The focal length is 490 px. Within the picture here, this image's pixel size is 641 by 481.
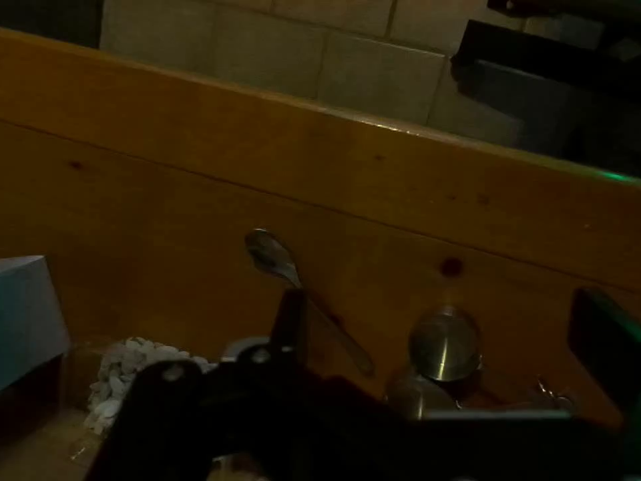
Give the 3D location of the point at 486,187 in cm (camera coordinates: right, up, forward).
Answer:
(13.6, 4.4, 39.4)

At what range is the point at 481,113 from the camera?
1.092 metres

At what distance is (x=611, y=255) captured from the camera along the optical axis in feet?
1.241

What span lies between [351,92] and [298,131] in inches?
31.07

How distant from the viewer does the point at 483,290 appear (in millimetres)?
415

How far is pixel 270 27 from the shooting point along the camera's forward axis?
1186mm

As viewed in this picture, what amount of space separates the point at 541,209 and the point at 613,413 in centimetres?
19.3

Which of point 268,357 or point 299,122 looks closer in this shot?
point 268,357

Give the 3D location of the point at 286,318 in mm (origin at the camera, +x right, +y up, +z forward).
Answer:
(-9, -22, 137)

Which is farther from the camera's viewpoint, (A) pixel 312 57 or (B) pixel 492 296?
(A) pixel 312 57

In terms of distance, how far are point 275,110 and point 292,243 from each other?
0.392 feet

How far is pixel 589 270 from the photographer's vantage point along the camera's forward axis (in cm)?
38.6

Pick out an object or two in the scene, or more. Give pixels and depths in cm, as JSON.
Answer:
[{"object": "metal spoon", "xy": [271, 255], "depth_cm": 45.0}, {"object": "small round metal cup", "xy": [446, 344], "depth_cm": 40.3}]

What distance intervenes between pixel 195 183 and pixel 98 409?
0.252 m

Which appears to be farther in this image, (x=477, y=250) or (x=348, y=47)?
(x=348, y=47)

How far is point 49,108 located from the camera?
1.623ft

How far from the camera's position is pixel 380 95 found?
115.3 cm

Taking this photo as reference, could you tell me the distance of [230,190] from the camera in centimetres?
46.1
